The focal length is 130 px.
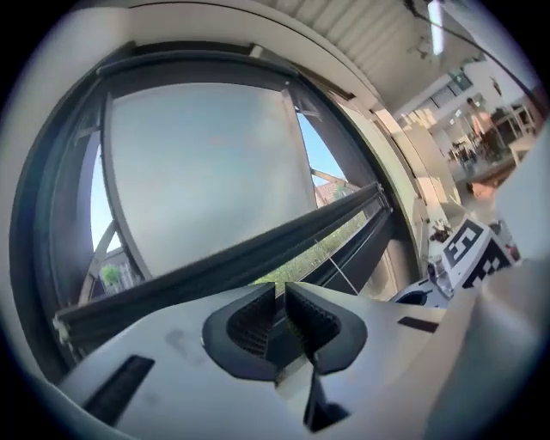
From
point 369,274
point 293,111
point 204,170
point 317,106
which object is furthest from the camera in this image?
point 293,111

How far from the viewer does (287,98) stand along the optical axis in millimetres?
535

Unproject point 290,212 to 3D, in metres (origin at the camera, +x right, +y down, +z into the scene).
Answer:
(0.064, -0.030, 0.612)

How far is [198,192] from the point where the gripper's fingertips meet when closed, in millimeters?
419

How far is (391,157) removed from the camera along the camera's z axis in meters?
1.204

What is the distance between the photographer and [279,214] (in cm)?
57.9

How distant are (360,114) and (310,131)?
4.457 feet

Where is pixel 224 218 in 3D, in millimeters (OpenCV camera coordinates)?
(-190, -1, 450)

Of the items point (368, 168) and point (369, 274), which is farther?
point (368, 168)

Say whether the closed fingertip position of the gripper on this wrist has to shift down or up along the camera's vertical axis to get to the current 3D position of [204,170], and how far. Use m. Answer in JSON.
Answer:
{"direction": "up", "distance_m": 0.220}

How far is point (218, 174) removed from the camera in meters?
0.426

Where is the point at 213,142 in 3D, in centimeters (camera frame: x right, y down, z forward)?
(-23.0, -27.7, 40.1)

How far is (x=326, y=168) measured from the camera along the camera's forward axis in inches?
22.80

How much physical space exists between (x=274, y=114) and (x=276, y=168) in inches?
11.11

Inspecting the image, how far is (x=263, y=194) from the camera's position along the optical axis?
0.529 m

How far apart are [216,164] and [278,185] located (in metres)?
0.270

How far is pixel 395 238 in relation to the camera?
394mm

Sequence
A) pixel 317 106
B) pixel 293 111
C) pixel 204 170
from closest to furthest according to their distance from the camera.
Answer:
pixel 204 170 → pixel 317 106 → pixel 293 111

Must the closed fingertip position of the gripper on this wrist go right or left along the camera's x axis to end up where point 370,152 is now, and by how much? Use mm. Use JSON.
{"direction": "right", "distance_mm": 343}

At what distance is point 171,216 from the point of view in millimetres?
352

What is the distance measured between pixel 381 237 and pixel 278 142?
21.99 inches

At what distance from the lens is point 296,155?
0.610m

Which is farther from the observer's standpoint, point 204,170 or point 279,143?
point 279,143

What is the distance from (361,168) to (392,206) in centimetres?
18.5

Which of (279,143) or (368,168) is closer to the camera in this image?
(368,168)

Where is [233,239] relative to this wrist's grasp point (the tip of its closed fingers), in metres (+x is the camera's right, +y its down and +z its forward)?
(-0.173, 0.023, 0.361)

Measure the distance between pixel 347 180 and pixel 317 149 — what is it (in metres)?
0.212
